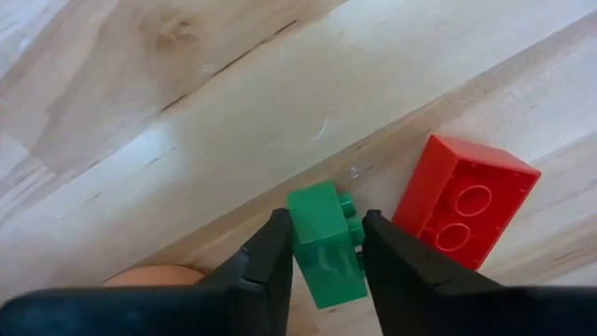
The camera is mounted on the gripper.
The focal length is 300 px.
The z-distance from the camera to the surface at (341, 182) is 12 cm.
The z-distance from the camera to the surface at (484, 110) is 11 cm.
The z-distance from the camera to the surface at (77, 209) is 12 cm.
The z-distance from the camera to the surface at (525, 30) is 10 cm.
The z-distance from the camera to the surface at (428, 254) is 7 cm.
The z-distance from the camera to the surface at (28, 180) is 11 cm.
